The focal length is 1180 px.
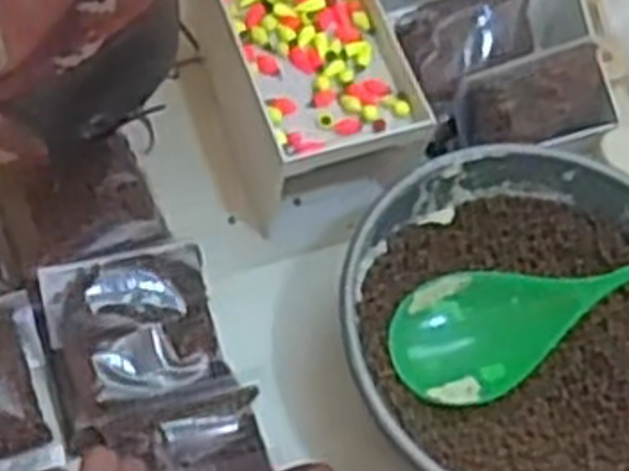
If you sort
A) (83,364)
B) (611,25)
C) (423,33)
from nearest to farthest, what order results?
(83,364)
(423,33)
(611,25)

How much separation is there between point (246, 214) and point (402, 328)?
0.136 meters

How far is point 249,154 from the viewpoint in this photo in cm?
73.2

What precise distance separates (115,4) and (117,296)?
0.185 m

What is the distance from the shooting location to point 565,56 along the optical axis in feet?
2.383

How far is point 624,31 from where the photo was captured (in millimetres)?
787

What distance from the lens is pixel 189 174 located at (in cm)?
72.7

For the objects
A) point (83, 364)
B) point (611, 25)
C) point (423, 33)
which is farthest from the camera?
point (611, 25)

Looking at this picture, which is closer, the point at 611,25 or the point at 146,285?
the point at 146,285

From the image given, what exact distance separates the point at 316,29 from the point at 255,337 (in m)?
0.182

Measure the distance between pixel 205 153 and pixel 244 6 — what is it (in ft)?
0.324

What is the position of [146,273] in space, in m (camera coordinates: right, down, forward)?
(-0.094, 0.021, 0.661)

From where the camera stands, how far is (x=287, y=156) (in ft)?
2.102

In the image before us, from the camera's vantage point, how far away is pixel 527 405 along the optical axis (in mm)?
649

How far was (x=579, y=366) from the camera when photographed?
65.1cm

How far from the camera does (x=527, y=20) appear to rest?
0.729 metres

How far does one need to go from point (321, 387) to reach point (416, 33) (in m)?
0.219

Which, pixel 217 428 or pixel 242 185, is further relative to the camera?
pixel 242 185

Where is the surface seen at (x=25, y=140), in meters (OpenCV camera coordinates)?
(-0.141, -0.046, 0.569)

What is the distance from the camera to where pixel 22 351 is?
0.642m

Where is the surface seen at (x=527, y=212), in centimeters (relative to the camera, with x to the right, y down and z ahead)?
(11.8, -1.3, 67.5)

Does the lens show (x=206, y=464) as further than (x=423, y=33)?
No

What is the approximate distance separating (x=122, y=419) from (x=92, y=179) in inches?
5.52
